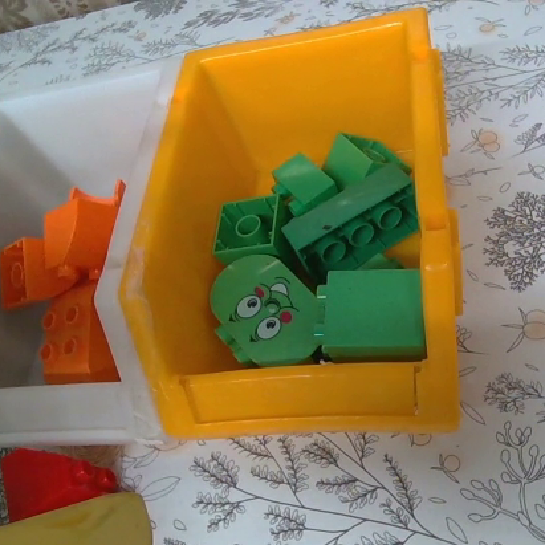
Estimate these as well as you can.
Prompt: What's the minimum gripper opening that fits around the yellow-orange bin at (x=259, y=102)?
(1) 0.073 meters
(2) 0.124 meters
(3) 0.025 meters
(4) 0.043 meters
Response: (2)

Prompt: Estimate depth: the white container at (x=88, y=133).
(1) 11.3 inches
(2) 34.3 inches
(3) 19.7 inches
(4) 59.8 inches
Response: (1)

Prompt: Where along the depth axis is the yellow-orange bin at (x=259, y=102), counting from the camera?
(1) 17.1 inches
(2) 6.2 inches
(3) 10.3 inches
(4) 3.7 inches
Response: (3)

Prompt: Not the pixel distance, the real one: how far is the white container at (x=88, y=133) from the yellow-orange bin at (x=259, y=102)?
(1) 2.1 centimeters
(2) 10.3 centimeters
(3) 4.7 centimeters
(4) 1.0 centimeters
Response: (2)

